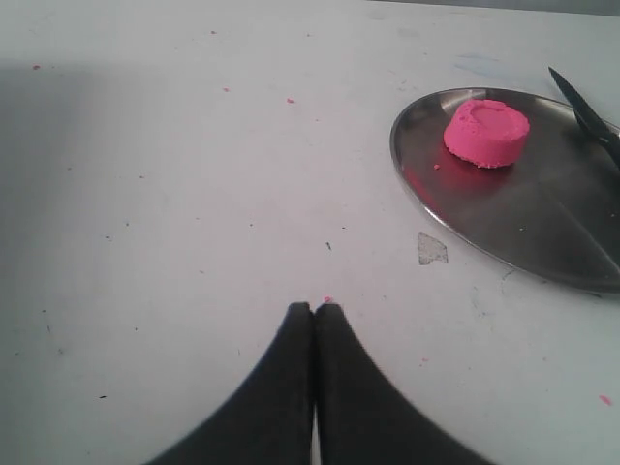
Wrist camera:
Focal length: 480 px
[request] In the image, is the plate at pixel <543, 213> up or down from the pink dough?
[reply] down
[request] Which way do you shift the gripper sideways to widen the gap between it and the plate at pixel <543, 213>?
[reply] left
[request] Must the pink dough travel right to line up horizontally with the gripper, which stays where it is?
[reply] no
